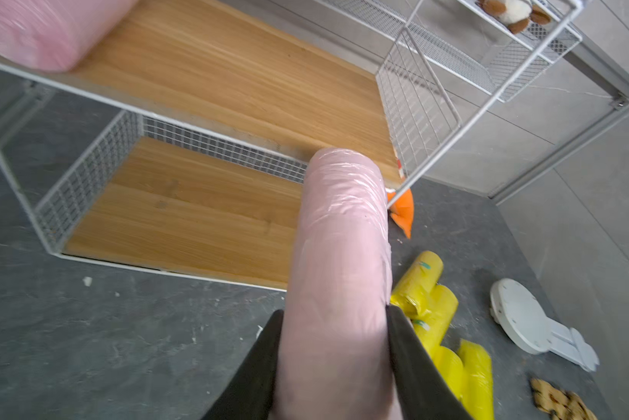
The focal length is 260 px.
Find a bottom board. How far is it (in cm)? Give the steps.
Pixel: (190, 213)
Edges: (174, 271), (194, 151)
Size in the image = √((194 - 174)² + (271 - 151)²) = 122 px
Real size ≈ 19.0 cm
Distance = focal length · real size / size in the image = 260 · 19.0 / 122 = 40.5 cm
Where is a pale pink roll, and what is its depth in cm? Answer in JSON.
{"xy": [335, 374], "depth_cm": 6.6}
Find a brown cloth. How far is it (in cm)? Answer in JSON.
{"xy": [559, 403], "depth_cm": 46.0}
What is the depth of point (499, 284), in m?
0.543
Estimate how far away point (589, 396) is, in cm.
53.7
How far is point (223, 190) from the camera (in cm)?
42.2
